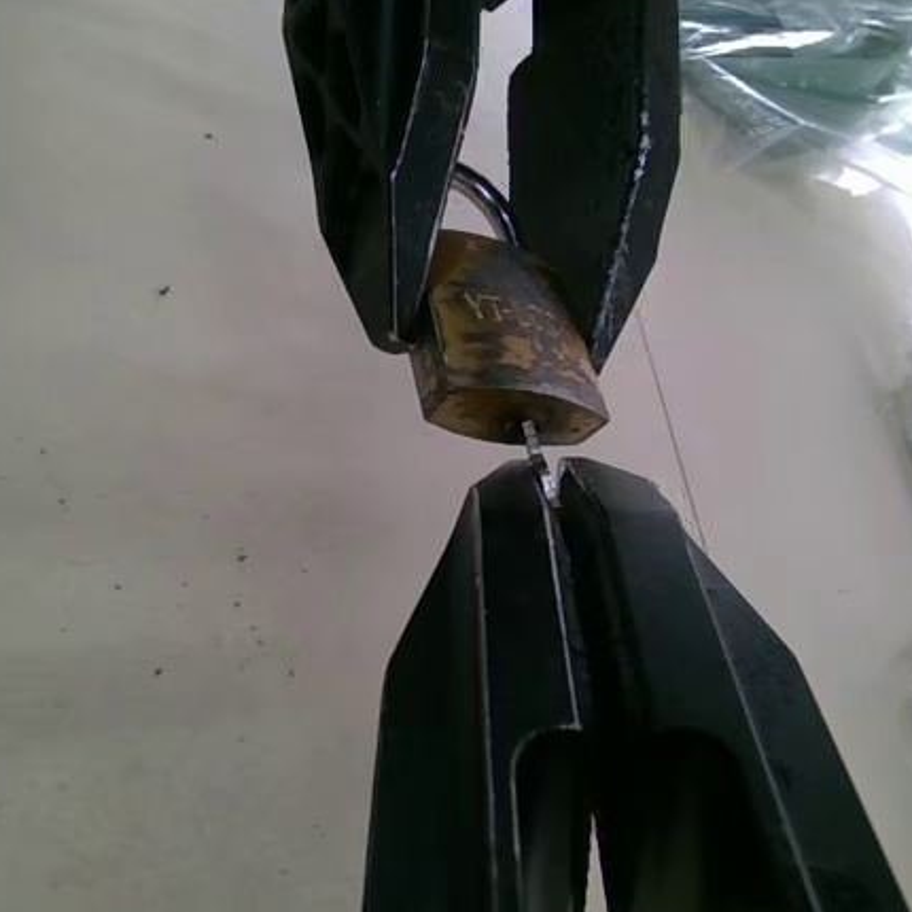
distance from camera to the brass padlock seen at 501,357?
Its depth is about 3.6 in.
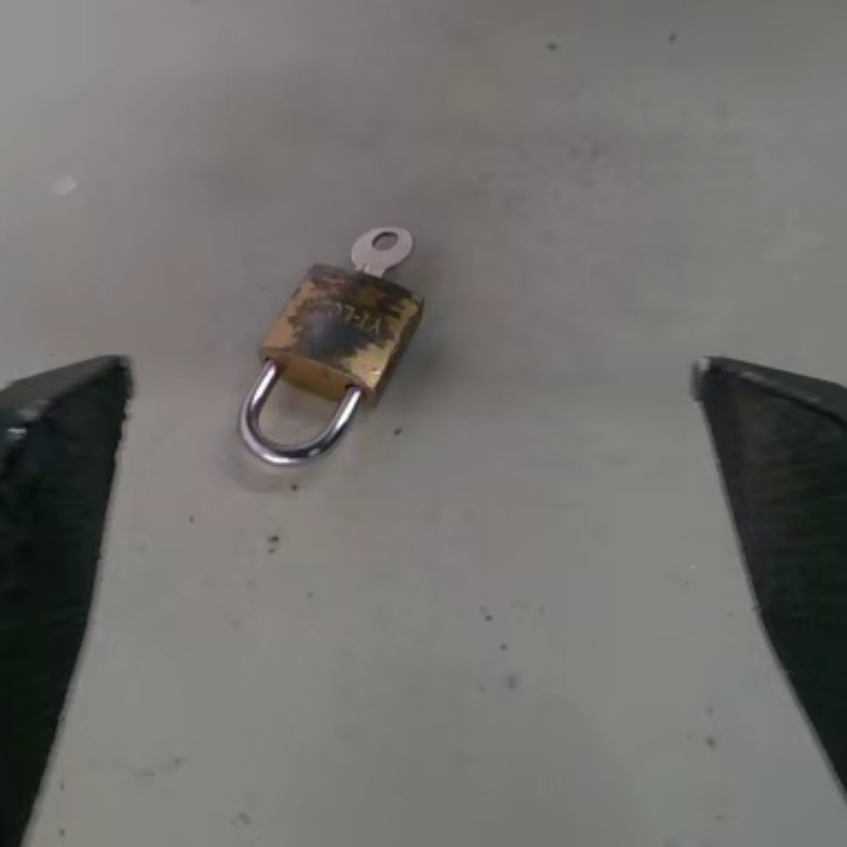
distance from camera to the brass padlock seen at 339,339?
Its depth is about 6.2 in.
